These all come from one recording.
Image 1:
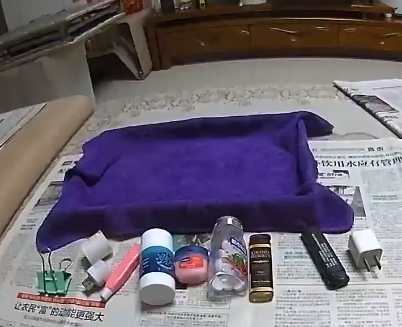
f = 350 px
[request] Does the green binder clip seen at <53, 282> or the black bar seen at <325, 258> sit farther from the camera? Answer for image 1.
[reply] The green binder clip
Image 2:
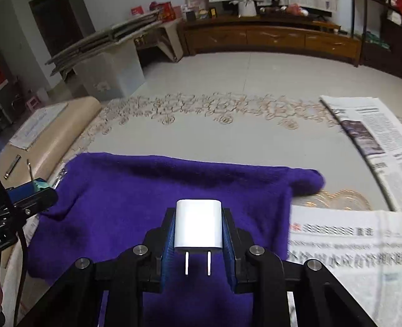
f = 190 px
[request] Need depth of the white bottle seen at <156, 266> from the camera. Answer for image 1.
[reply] Approximately 32.4 cm
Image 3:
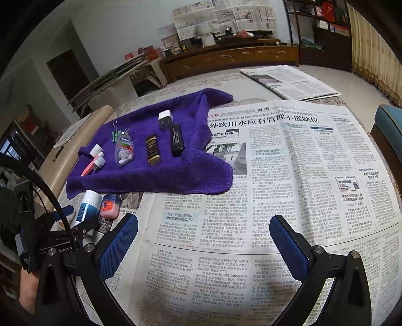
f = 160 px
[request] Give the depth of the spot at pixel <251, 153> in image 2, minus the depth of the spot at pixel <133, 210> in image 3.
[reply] 6.5 cm
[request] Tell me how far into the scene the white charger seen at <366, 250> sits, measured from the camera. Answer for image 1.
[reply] Approximately 30.3 cm
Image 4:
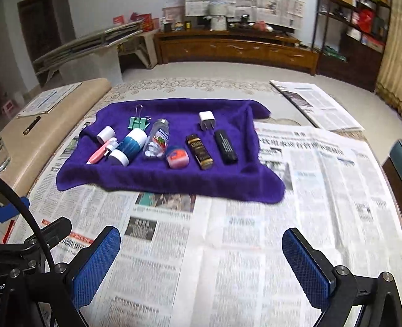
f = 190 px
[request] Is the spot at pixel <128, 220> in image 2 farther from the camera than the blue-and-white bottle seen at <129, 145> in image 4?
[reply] No
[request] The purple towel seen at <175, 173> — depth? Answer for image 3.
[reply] Approximately 18.4 cm
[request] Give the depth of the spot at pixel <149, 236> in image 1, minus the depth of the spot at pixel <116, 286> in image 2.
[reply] 30.7 cm
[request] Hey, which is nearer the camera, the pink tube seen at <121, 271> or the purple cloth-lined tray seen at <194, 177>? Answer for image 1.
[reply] The pink tube
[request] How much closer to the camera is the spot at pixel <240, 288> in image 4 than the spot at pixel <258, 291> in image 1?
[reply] 12.5 cm
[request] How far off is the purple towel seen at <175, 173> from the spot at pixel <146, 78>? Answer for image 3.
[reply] Approximately 216.3 cm
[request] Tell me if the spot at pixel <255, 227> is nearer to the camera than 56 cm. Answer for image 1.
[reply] Yes
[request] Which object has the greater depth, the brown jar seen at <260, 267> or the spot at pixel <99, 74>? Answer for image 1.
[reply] The spot at pixel <99, 74>
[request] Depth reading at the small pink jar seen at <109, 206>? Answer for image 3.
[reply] Approximately 20.1 cm
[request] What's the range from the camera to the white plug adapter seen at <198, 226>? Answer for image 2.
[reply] Approximately 9.5 cm
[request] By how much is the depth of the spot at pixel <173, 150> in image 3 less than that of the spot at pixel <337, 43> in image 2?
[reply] 95.5 cm
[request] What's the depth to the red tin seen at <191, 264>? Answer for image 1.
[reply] Approximately 33.8 cm
